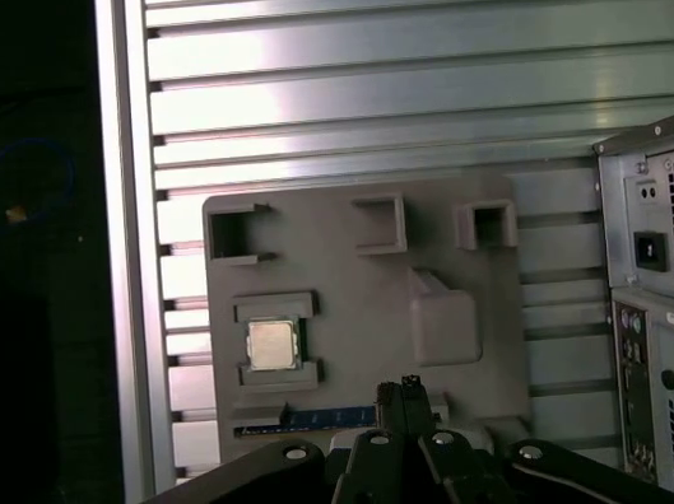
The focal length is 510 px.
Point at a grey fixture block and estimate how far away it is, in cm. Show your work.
Position in the image: (444, 313)
Edge pixels: (410, 319), (475, 312)
Size in the image = sqrt((475 - 410)**2 + (319 - 312)**2) = 65 px
Actual size ~ 2.7 cm
Depth = focal length * actual size / size in the image = 510 * 2.7 / 65 = 21.2 cm
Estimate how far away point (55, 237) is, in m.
1.222
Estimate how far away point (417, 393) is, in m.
0.148
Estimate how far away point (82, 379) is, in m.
1.204
